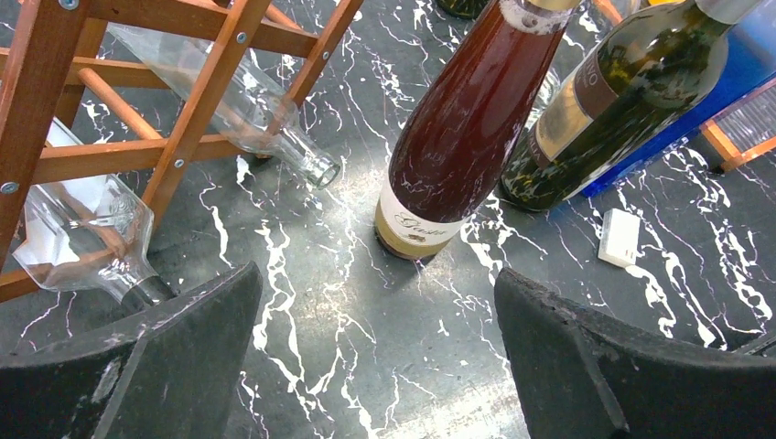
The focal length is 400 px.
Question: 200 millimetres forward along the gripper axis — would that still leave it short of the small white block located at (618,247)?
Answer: no

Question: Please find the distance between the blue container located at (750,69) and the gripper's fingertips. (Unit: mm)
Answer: About 301 millimetres.

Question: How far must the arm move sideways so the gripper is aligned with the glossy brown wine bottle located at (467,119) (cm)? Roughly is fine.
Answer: Looks like 5 centimetres to the right.

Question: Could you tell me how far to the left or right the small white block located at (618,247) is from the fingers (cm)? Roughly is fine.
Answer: Something like 24 centimetres to the right.

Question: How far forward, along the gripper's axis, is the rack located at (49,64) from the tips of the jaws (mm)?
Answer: Approximately 87 millimetres.

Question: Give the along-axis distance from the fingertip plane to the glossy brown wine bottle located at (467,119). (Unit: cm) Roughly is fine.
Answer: 10 centimetres ahead.

